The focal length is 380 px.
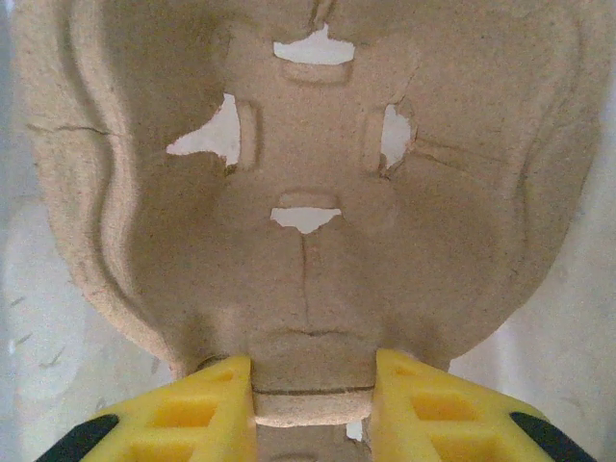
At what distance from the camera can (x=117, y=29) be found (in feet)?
0.225

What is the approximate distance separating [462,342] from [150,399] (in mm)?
71

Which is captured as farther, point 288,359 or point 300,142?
point 300,142

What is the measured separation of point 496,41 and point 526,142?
2.2cm

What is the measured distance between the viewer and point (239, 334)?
91 mm

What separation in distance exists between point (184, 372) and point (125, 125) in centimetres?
5.7

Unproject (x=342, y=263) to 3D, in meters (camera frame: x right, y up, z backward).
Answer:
(0.009, -0.009, -0.105)

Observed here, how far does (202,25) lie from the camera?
86 mm

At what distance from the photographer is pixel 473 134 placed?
0.089 metres

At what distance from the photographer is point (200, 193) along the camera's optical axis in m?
0.102

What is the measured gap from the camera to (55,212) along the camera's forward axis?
0.239 feet

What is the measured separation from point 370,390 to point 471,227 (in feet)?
0.153

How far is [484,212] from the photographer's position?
90mm

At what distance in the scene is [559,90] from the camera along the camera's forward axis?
74 mm

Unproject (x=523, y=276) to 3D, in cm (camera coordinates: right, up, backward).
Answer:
(5.0, -1.1, -8.7)

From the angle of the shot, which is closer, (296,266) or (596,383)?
(296,266)

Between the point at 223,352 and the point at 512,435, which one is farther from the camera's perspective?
the point at 223,352

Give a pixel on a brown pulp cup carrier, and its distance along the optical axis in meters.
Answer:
(308, 192), 0.118 meters
